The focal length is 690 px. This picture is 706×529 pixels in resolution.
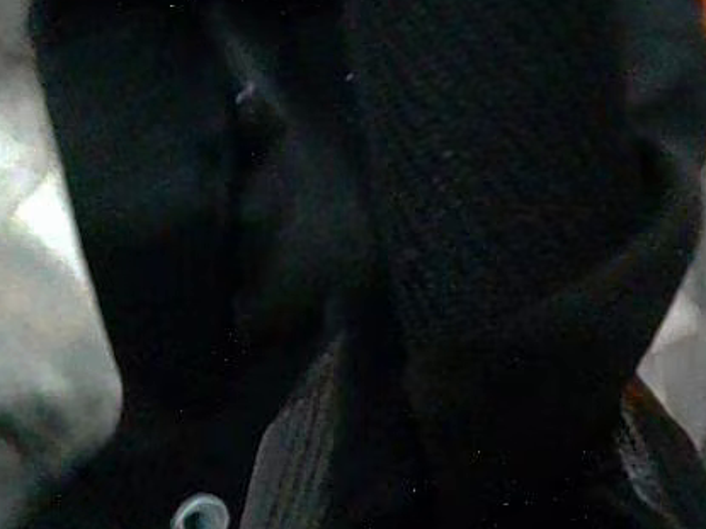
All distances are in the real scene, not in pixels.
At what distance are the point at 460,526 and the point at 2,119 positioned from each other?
0.876 meters

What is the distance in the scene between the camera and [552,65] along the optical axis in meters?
0.056

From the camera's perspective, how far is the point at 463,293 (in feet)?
0.189

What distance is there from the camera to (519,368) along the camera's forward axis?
0.057 meters

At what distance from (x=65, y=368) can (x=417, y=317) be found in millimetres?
735

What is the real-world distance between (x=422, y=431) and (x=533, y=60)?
0.033 meters

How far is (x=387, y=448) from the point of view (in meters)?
0.062

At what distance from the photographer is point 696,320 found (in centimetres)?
95.0

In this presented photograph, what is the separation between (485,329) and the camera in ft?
0.185

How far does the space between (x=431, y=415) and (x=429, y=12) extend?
0.035 m

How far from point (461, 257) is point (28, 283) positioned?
2.538ft

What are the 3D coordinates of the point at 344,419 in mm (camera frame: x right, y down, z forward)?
(-1, 14, 64)

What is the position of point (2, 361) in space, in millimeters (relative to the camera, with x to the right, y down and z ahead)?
(-351, 97, 711)

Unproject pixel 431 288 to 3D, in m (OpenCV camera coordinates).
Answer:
(0.007, 0.002, 0.059)

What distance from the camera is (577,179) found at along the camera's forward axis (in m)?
0.056

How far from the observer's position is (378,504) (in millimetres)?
59

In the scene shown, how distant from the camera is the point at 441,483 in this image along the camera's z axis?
0.061m
